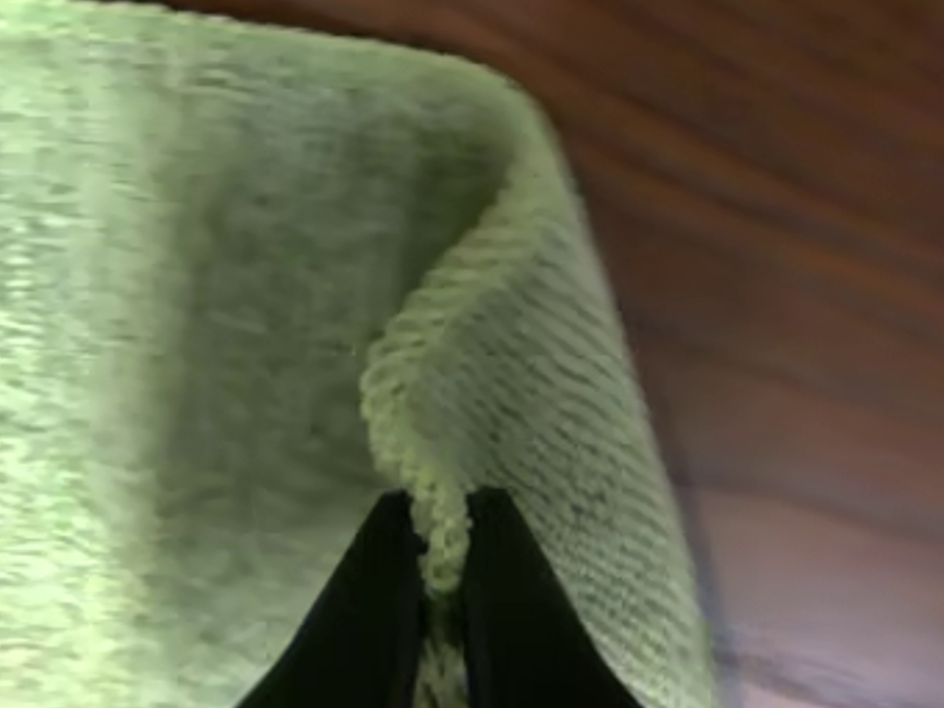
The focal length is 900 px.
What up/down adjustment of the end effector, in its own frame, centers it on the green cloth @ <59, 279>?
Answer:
Move 2.8 centimeters up.
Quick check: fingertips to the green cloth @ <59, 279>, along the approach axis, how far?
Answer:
That'd be 1.1 centimeters.
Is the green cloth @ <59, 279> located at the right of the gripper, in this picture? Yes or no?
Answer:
no
